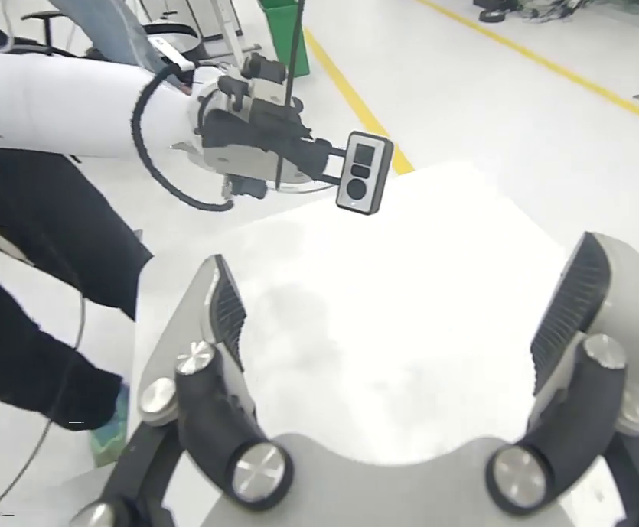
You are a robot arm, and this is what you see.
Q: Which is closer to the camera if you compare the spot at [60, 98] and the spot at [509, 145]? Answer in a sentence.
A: The spot at [60, 98] is nearer the lens.
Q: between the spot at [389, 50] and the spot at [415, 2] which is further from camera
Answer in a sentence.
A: The spot at [415, 2] is the more distant one.
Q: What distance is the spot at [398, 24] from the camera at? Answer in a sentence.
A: Its depth is about 306 centimetres.
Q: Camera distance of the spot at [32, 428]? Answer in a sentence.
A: That's 129 centimetres.
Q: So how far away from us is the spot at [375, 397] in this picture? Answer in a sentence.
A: That's 40 centimetres.
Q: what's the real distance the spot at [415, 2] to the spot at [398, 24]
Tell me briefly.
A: Roughly 73 centimetres.
